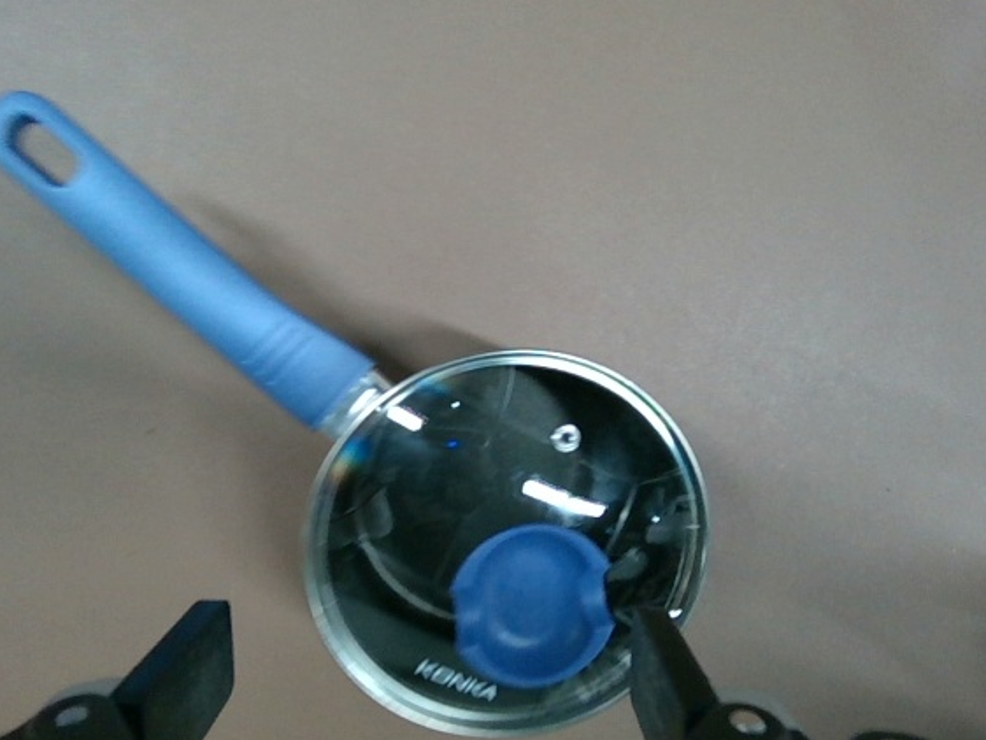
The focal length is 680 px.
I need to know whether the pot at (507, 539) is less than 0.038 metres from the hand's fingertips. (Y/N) N.
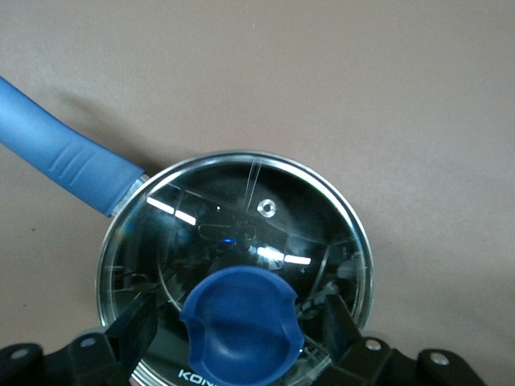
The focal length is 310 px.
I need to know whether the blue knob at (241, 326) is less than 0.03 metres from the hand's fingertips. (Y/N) Y.
